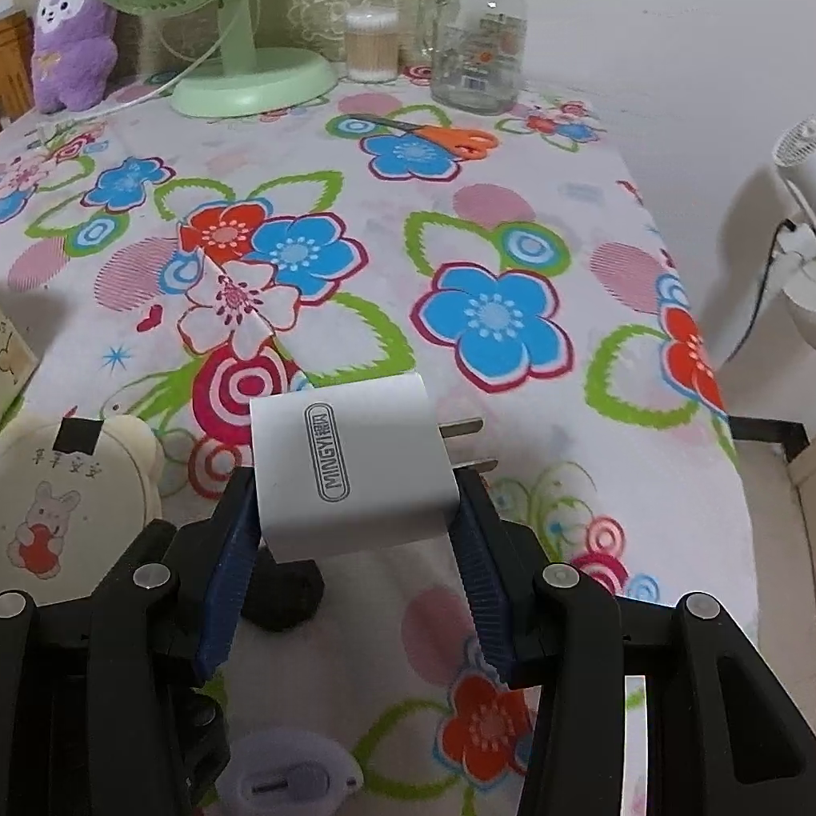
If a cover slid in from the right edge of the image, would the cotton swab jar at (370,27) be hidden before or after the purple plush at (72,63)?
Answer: before
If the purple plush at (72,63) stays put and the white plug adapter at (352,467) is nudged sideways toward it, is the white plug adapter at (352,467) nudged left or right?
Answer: left
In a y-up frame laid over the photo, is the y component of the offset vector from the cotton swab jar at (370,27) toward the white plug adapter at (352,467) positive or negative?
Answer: negative
